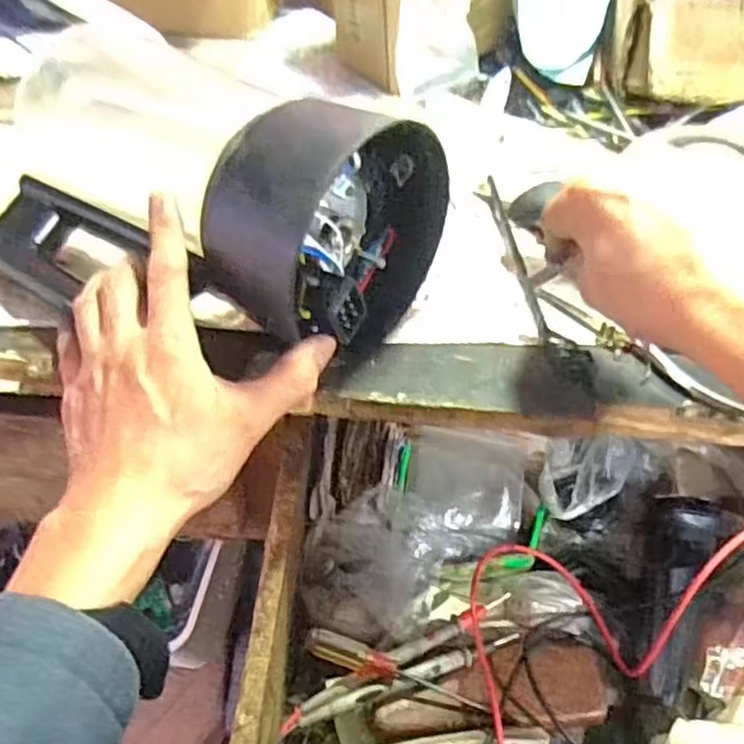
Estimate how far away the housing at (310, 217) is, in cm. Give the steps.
Edges: (364, 110), (279, 341)
True size ~ 13.7 cm
Apparent size = sqrt((364 - 279)**2 + (341 - 110)**2) = 246 px
Focal length ~ 720 px
Depth = focal length * true size / apparent size = 720 * 13.7 / 246 = 40.1 cm
